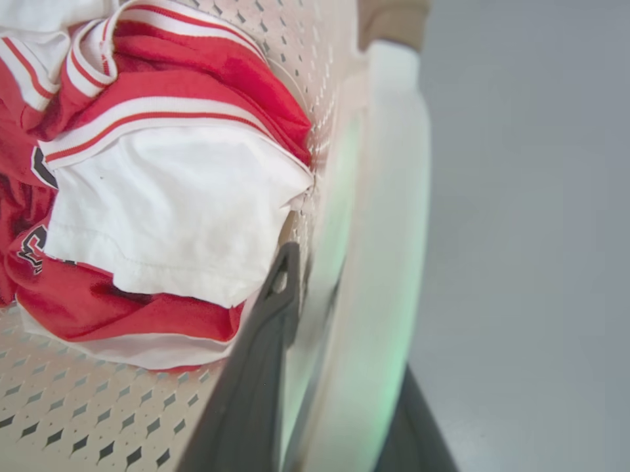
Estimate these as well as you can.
Which is nearer to us in this shot, pixel (130, 237) or pixel (596, 70)? Tell me briefly.
=> Checking pixel (130, 237) against pixel (596, 70), the one with less depth is pixel (130, 237).
Depth of pixel (483, 366) from the viewer? A rough figure will do. Tell me briefly.
=> The depth of pixel (483, 366) is 0.32 m.
Which one is more distant from the lens: pixel (597, 107) or pixel (165, 142)? Tell me briefly.
=> Between pixel (597, 107) and pixel (165, 142), the more distant from the lens is pixel (597, 107).
